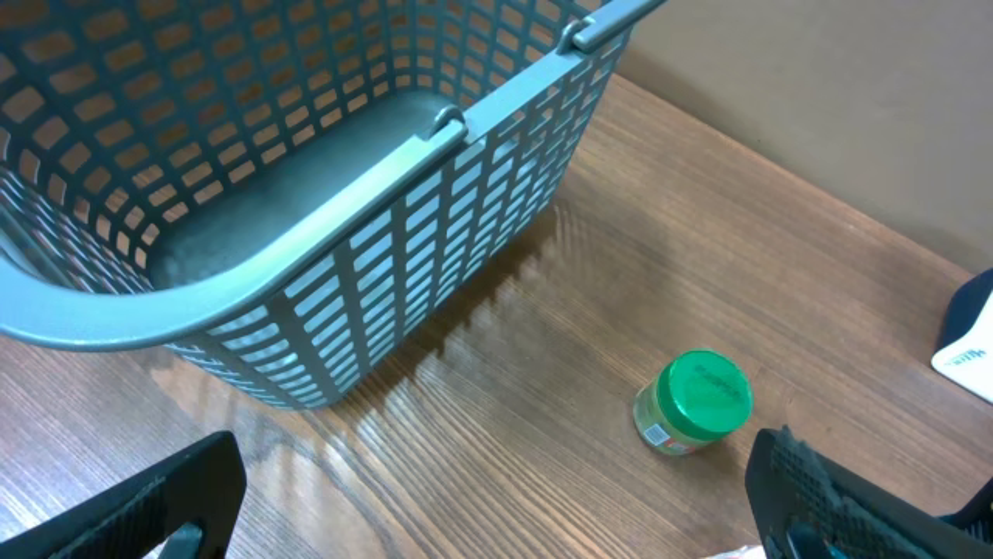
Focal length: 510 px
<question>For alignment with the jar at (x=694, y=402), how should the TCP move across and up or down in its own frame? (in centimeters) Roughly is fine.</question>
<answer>right 15 cm, down 17 cm</answer>
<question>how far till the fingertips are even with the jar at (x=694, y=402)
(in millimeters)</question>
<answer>around 224 mm</answer>
